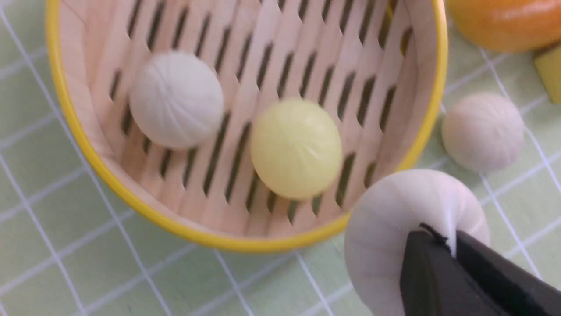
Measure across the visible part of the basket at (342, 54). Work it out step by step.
Real size: about 19.9 cm
Edge pixels: (69, 125), (433, 125)
Size in pixels = 433 - 69 = 364 px
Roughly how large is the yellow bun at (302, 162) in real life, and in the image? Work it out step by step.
Real size: about 5.7 cm
Edge pixels: (273, 105), (319, 193)
Size in pixels = sqrt((319 - 273)^2 + (193 - 105)^2) = 99 px
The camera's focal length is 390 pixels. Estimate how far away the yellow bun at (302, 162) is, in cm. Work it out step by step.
Distance from the camera = focal length * real size / size in pixels = 390 * 5.7 / 99 = 22.5 cm
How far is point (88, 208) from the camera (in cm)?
27.5
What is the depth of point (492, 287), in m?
0.088
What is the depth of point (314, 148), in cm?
22.3
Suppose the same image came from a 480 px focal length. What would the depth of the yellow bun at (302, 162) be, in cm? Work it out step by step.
Distance from the camera = focal length * real size / size in pixels = 480 * 5.7 / 99 = 27.6 cm
